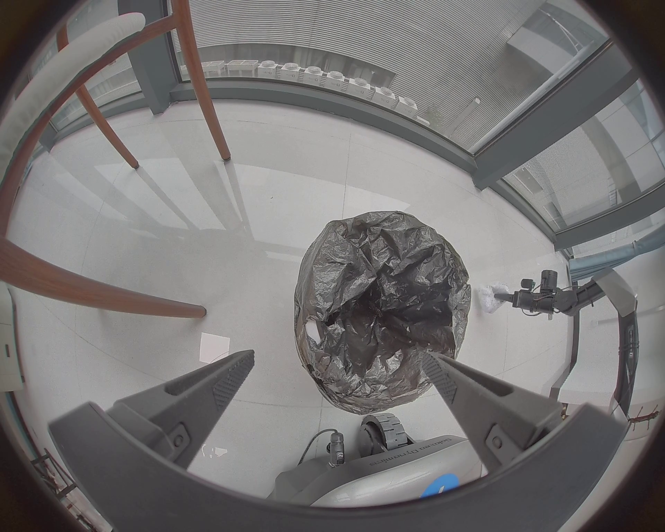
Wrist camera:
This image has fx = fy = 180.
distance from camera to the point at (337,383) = 6 in.
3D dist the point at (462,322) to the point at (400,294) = 4 in.
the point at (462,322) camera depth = 8 in.
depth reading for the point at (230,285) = 14 in.
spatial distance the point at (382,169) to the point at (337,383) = 23 in.
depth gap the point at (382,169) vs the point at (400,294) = 10 in.
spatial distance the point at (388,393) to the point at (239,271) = 14 in.
